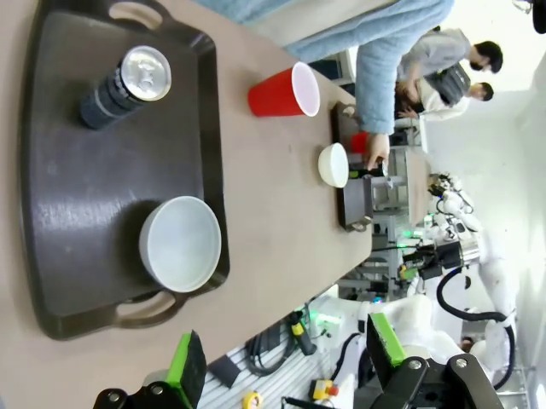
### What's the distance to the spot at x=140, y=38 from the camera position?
354 millimeters

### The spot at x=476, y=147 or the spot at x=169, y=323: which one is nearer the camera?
the spot at x=169, y=323

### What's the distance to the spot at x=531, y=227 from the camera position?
3575 millimeters

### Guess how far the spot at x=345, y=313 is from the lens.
1123 millimeters

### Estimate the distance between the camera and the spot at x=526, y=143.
3521 millimeters

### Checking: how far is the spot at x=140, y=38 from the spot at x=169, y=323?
403 millimeters

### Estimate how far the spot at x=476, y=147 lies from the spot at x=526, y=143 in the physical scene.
911 millimeters

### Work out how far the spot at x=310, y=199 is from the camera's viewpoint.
785 millimeters

